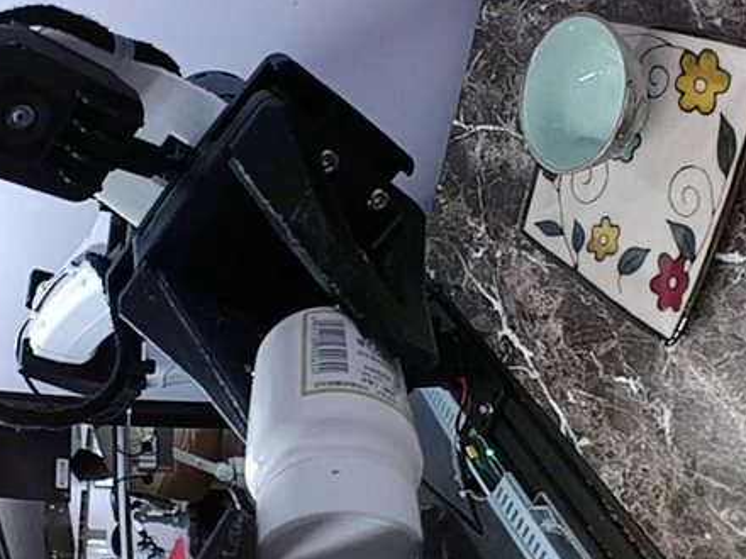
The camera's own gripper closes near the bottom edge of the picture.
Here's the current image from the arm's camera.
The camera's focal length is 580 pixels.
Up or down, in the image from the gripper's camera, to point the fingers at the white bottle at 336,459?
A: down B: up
B: up
